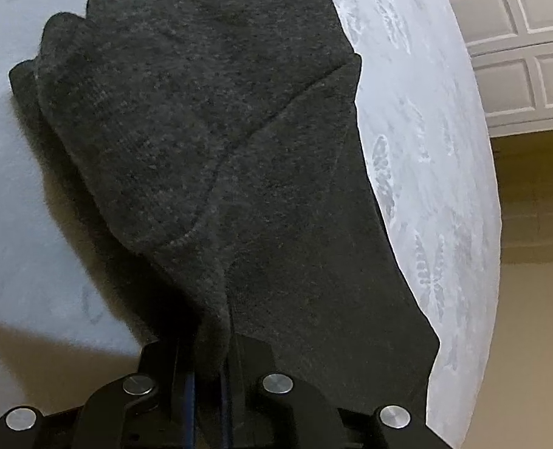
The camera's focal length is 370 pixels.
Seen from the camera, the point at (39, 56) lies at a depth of 8.3 cm.
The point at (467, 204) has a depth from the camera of 62.5 cm.
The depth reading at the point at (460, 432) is 69.8 cm.
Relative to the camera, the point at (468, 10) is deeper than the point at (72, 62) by 143.8 cm.
